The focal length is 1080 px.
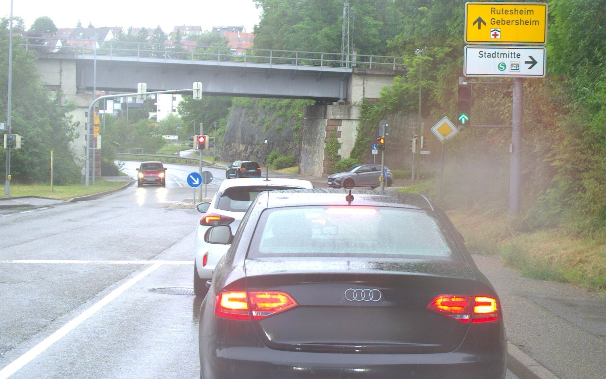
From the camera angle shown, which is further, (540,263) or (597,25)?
(597,25)

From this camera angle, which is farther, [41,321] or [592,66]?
[592,66]

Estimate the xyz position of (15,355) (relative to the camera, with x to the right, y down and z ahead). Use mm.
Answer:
(-2308, 1365, 8741)

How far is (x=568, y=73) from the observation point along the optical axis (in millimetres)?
24389

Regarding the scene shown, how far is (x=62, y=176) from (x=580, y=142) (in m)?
49.4

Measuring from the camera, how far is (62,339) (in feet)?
31.2

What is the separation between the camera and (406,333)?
18.1 ft

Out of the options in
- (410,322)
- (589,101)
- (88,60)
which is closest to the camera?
(410,322)

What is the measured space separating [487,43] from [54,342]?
13.7m

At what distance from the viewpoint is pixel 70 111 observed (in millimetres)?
66621

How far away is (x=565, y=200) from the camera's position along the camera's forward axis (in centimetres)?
2033

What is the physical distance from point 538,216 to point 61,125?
50.1 meters

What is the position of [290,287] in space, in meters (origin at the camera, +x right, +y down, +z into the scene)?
(-0.05, 0.53, 5.59)

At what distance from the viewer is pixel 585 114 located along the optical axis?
72.1 feet

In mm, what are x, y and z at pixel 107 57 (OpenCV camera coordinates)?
(-13654, -8947, 76285)

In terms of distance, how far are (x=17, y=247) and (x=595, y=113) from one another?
11188 mm

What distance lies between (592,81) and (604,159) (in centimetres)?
301

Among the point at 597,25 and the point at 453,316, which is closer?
the point at 453,316

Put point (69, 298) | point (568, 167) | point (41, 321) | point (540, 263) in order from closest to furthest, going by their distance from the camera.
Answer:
1. point (41, 321)
2. point (69, 298)
3. point (540, 263)
4. point (568, 167)

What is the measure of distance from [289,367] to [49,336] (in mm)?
4877

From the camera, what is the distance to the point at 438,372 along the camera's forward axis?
5.57 metres

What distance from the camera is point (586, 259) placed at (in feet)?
52.2

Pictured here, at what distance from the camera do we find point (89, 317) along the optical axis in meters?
11.1
